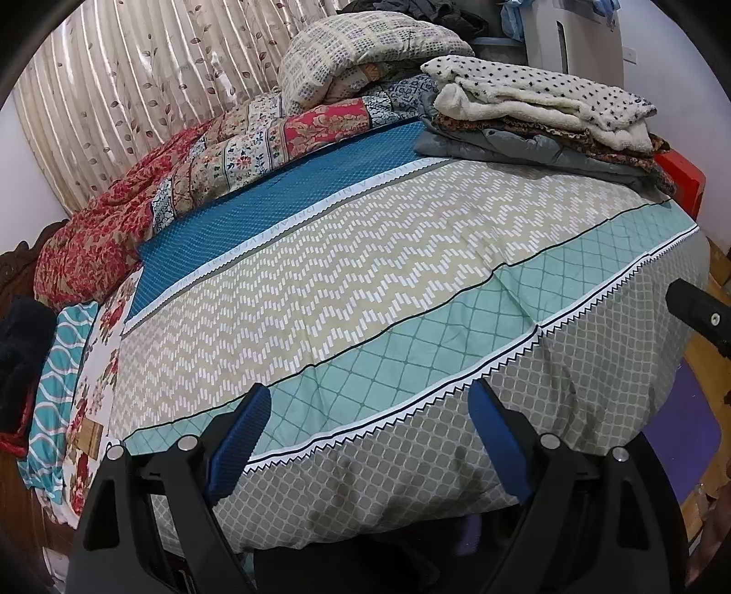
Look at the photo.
camera depth of the surface at 175,310 - 464 mm
the surface at 312,456 z-depth - 238 mm
the surface at 269,182 farther than the surface at 569,125 by - 373 mm
camera range to the surface at 460,183 - 424 mm
the surface at 472,183 camera range - 417 mm
the surface at 546,451 depth - 64 mm
Distance (the surface at 546,451, the surface at 472,183) - 454 mm
